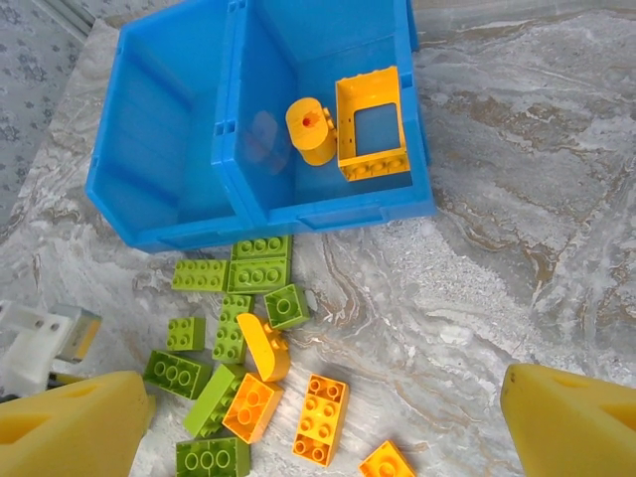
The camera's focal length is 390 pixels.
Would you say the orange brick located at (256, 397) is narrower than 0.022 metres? Nope
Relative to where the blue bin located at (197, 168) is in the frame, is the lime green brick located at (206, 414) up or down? down
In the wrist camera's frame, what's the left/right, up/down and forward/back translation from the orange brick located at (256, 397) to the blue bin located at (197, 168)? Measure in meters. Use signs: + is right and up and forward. [-0.092, 0.224, 0.128]
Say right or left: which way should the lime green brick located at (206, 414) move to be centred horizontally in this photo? right
